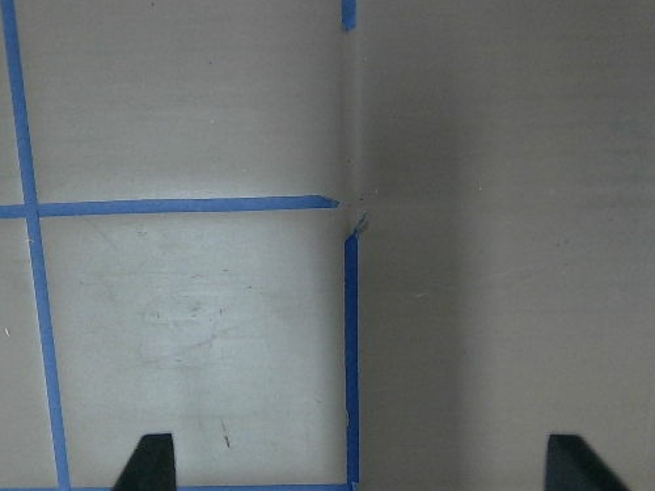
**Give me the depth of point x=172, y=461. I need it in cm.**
I'd say 14.3 cm.

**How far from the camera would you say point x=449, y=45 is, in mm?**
Looks like 433 mm.

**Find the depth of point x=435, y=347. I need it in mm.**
Depth: 475 mm.

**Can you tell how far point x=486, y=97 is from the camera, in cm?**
Point x=486, y=97 sits about 44.0 cm away.

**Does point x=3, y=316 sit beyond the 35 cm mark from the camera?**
Yes

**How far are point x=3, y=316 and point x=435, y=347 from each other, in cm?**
Around 33.7 cm.

